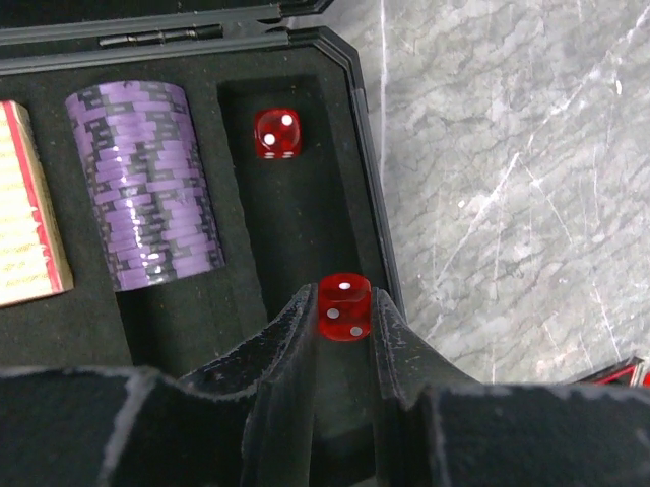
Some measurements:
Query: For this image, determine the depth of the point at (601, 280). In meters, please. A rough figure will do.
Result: About 0.27 meters
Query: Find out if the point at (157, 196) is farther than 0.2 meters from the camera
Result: No
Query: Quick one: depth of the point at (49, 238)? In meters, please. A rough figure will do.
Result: About 0.16 meters
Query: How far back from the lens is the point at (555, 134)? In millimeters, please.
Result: About 254 millimeters
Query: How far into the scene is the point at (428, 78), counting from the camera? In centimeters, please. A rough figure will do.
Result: About 24 centimeters
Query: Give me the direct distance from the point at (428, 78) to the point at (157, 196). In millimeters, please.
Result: About 159 millimeters
